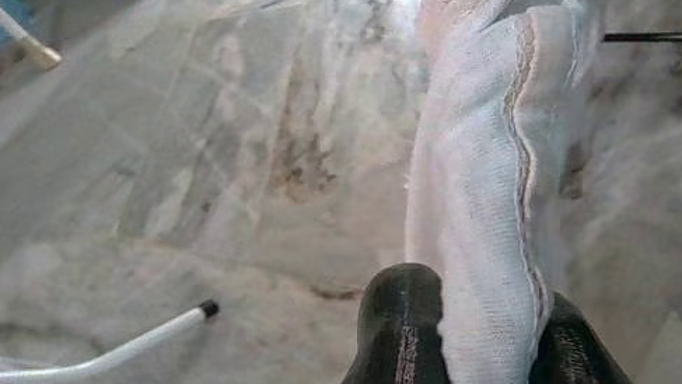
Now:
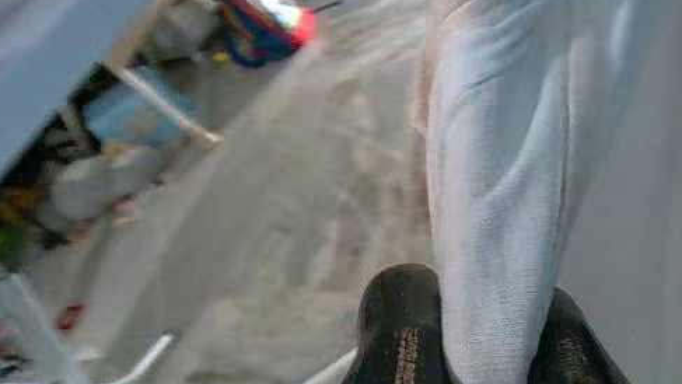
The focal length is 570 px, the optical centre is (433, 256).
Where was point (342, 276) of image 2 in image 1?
[185, 232]
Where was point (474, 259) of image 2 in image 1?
moved
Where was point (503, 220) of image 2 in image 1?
moved
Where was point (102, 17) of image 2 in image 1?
out of view
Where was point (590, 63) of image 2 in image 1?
moved
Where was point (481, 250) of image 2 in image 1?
moved
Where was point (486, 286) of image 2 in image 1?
moved
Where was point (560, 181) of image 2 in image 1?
moved
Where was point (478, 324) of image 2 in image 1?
moved
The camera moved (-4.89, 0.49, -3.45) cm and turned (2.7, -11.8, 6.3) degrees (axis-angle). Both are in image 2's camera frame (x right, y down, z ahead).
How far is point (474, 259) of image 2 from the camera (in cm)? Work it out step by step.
In image 1: it moved, so can't triangulate
Depth by eye ≈ 6.8 cm
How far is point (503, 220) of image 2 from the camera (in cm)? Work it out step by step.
In image 1: it moved, so can't triangulate
Depth by eye ≈ 6.8 cm
